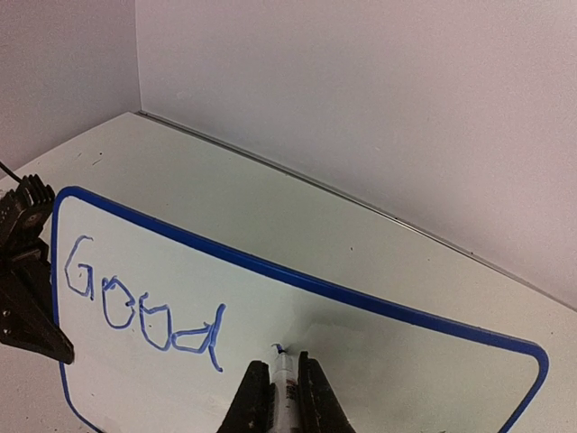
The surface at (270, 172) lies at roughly 55.1 centimetres from the camera.
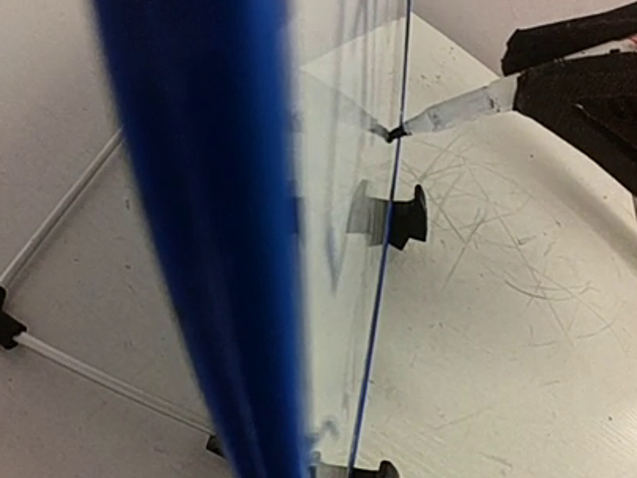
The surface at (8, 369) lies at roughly 16.8 centimetres from the camera.
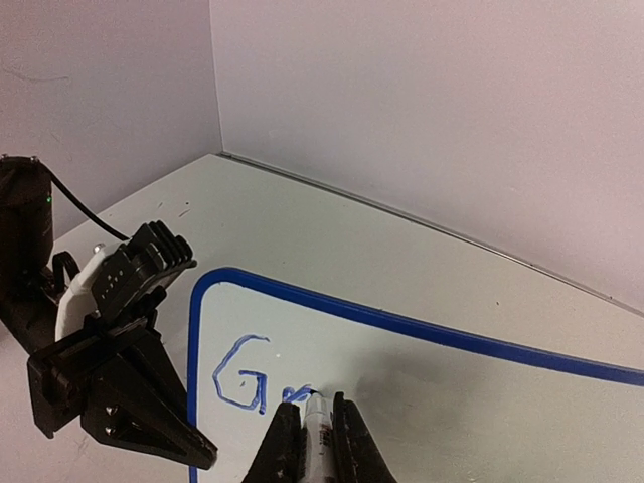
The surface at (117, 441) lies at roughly 16.0 centimetres from the camera.
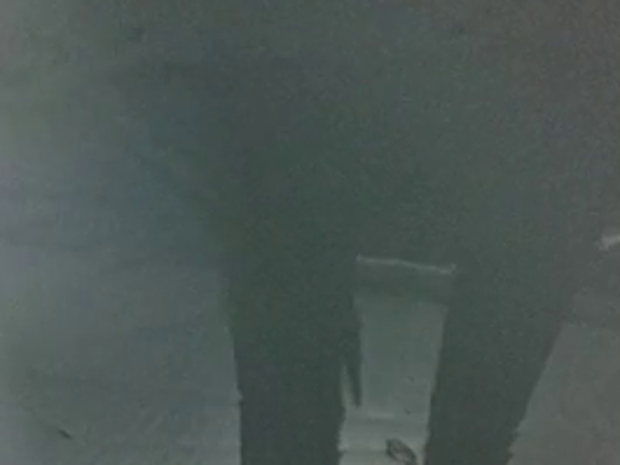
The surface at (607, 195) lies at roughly 6.8 centimetres from the camera.
